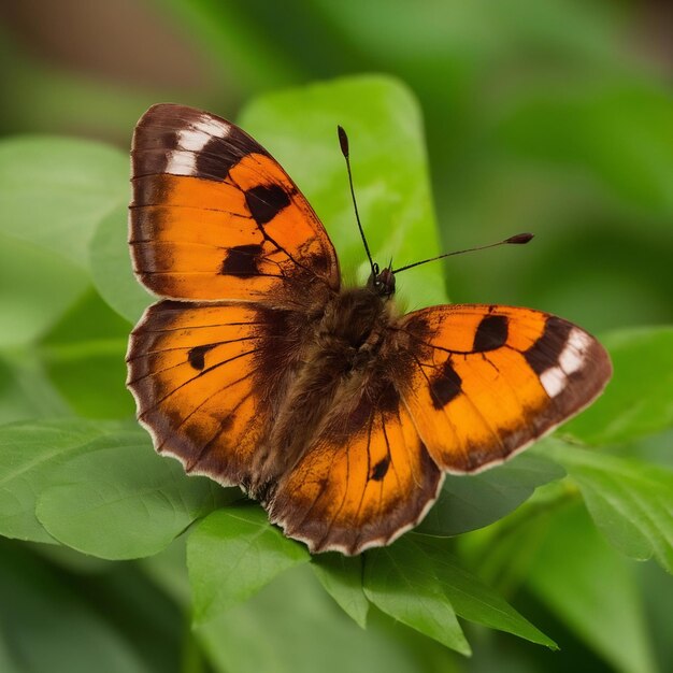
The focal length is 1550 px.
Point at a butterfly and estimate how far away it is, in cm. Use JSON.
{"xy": [316, 349], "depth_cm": 14.0}
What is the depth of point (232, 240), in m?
0.14
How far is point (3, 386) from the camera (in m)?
0.16
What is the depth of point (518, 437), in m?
0.12
